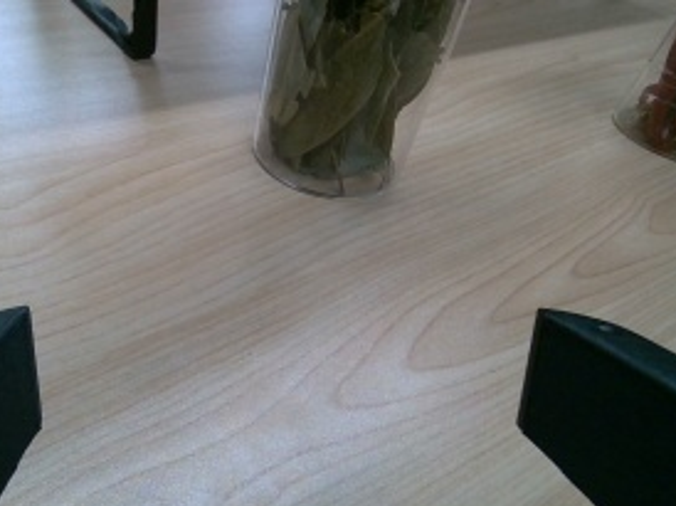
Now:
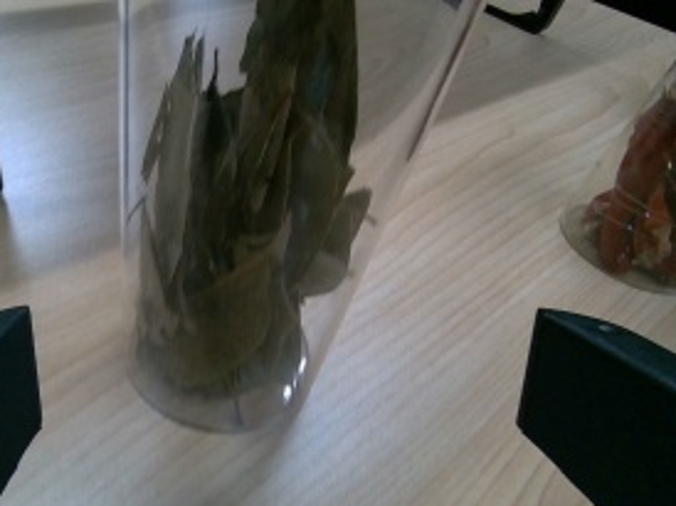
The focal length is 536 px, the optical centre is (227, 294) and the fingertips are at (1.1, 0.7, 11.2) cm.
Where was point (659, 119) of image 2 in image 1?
out of view
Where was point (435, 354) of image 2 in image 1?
[496, 179]
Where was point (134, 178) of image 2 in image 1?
out of view
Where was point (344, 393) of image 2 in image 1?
[422, 190]
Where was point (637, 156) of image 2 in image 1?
out of view
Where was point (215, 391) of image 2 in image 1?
[325, 167]
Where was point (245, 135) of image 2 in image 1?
out of view
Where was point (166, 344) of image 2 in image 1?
[298, 111]
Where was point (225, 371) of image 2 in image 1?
[338, 128]
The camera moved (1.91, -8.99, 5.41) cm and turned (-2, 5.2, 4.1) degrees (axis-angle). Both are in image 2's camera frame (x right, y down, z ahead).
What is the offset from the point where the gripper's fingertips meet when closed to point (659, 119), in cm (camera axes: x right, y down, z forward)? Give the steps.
Same point in image 1: out of view, so can't triangulate
Depth by eye ≈ 21.1 cm
Right of the camera ≈ 17.2 cm
Down from the camera ≈ -7.0 cm
Offset = (right, down, depth) - fingertips = (17.2, -7.0, 21.1) - (1.1, 0.7, 11.2) = (16.1, -7.7, 9.9) cm
If I closed now, would that point be between the fingertips? no
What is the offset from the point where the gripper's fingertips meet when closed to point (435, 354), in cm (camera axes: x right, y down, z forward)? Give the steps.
Same point in image 1: (496, 179)
Lens distortion: small
With the camera's turn undone = (496, 179) rotated by (2, -5.2, -4.1) degrees = (430, 147)
Shift in y = 147 - 354 = -207 px
Pixels from centre = 147 - 294 = -147 px
Depth = (focal length * move down - pixels from centre * move ahead) / shift = (536 * (-8.99) - (-147) * 5.41) / (-207) = (-4818.64 - (-795.27)) / (-207) = -4023.37 / (-207) = 19.4 cm
Right of the camera = (x - centre x) * depth / focal length = (435 - 227) * 19.4 / 536 = 7.5 cm
Down from the camera = (y - centre y) * depth / focal length = (354 - 294) * 19.4 / 536 = 2.2 cm
Offset = (right, down, depth) - fingertips = (7.5, 2.2, 19.4) - (1.1, 0.7, 11.2) = (6.4, 1.5, 8.2) cm
If I closed now, would that point be between the fingertips? no
